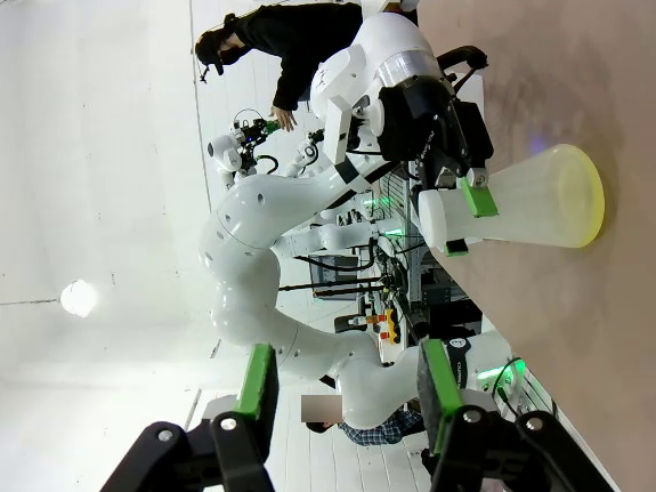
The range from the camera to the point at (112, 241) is 416 centimetres.
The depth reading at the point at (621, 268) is 31 centimetres.
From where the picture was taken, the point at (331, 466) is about 298 centimetres away.
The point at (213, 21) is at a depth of 349 centimetres.
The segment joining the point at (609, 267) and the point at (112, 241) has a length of 467 centimetres.
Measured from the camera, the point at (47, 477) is 261 centimetres away.
